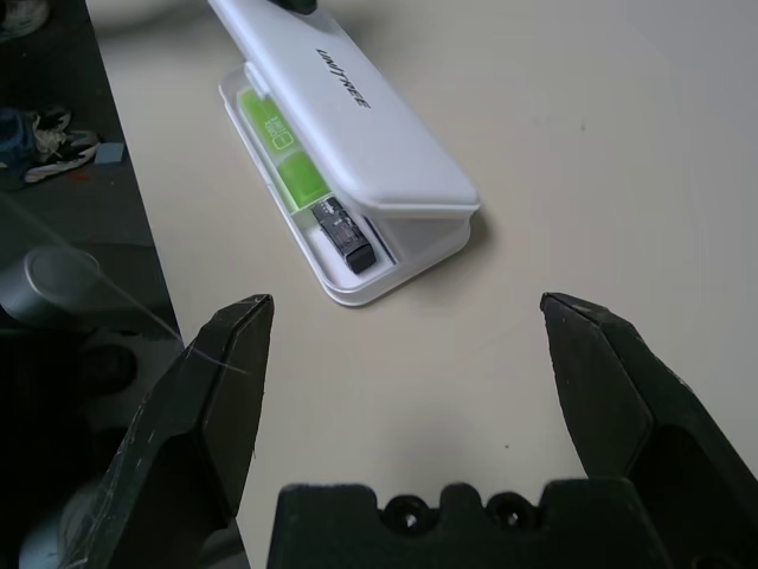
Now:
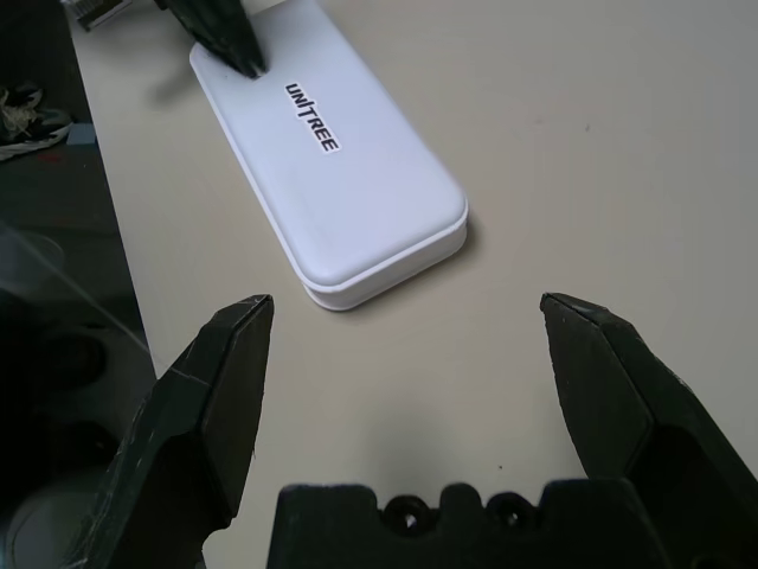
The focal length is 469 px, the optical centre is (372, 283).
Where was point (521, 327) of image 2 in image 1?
[526, 317]
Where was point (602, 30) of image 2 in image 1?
[598, 32]
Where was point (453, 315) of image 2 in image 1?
[461, 308]
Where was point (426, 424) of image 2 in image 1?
[439, 409]
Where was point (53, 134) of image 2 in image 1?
[82, 154]
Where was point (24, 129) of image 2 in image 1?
[55, 151]
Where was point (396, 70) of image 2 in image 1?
[402, 81]
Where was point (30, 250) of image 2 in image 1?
[69, 264]
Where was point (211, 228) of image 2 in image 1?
[236, 236]
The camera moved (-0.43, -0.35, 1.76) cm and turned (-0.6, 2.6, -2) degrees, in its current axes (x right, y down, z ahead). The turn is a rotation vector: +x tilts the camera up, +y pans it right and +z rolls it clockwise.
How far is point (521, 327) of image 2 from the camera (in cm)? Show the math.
In image 1: (526, 317)
Lens distortion: small
Corrected for the turn = (526, 317) rotated by (0.6, -2.6, 2) degrees = (501, 317)
Parallax in x = 501 - 521 = -20 px
Pixels from centre = 501 - 372 = 129 px
Depth = (focal length * move right - pixels from centre * move ahead) / parallax = (469 * (-0.43) - 129 * 1.76) / (-20) = (-201.67 - 227.04) / (-20) = -428.71 / (-20) = 21.4 cm
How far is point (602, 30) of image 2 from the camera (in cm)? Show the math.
In image 1: (598, 32)
Lens distortion: small
Corrected for the turn = (598, 32) rotated by (0.6, -2.6, 2) degrees = (582, 39)
Parallax in x = 582 - 602 = -20 px
Pixels from centre = 582 - 372 = 210 px
Depth = (focal length * move right - pixels from centre * move ahead) / parallax = (469 * (-0.43) - 210 * 1.76) / (-20) = (-201.67 - 369.6) / (-20) = -571.27 / (-20) = 28.6 cm
